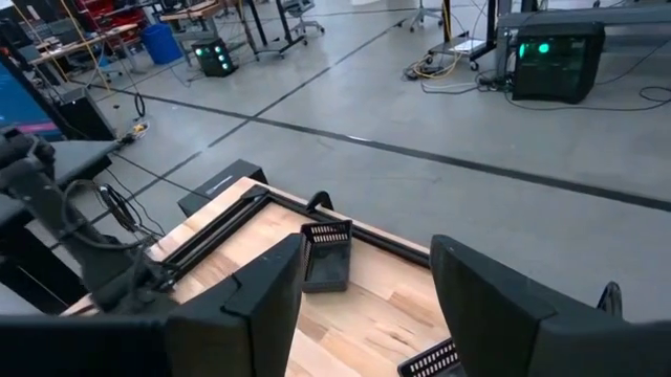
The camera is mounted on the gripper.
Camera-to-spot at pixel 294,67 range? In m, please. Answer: Approximately 4.77 meters.
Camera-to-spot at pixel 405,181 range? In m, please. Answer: Approximately 2.32 meters.
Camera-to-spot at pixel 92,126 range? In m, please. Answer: Approximately 3.89 meters.
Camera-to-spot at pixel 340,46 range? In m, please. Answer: Approximately 5.09 meters.
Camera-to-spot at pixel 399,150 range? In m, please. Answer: Approximately 2.61 meters.
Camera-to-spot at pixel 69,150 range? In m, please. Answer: Approximately 1.19 meters.
